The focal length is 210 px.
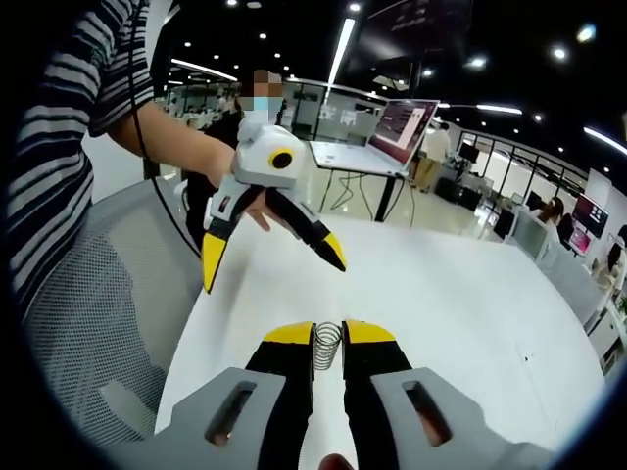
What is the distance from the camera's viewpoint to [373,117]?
4.902 metres

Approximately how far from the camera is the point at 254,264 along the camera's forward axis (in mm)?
347

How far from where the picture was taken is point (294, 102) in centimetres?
489.8

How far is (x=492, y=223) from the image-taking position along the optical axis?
3.715m

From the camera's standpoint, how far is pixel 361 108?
488.6 centimetres

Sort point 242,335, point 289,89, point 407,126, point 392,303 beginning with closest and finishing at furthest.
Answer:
point 242,335, point 392,303, point 407,126, point 289,89

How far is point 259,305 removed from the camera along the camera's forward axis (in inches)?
10.81

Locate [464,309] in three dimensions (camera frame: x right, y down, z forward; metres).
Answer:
(0.287, 0.156, 0.323)

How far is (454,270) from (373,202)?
2.482 meters

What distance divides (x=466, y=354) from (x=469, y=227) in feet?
13.031

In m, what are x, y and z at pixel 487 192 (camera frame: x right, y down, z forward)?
(4.351, -1.048, 4.111)

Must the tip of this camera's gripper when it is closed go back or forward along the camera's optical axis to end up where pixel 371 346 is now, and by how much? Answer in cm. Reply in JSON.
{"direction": "back", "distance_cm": 4.7}

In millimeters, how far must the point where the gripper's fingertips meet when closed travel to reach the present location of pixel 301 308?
171

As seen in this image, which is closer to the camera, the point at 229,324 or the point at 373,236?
the point at 229,324

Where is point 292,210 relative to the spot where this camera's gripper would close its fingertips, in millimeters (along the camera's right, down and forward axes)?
(-40, -89, 125)

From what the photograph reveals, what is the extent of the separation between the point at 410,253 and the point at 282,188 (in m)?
0.367

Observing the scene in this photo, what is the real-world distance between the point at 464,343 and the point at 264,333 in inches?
12.65

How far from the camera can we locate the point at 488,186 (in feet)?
13.283

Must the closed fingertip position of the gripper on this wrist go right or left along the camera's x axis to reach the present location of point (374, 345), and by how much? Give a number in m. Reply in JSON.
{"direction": "right", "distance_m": 0.019}

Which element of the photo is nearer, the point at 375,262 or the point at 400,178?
the point at 375,262

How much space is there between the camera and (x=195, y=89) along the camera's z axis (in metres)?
3.973

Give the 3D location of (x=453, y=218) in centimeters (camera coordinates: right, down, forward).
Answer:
(250.7, -25.6, 340.3)

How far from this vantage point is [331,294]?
1.057 feet

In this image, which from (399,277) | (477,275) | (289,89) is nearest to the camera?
(399,277)

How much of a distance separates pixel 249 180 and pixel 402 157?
1.639ft

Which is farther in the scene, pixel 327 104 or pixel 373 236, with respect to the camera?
pixel 327 104

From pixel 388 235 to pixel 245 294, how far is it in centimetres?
39.5
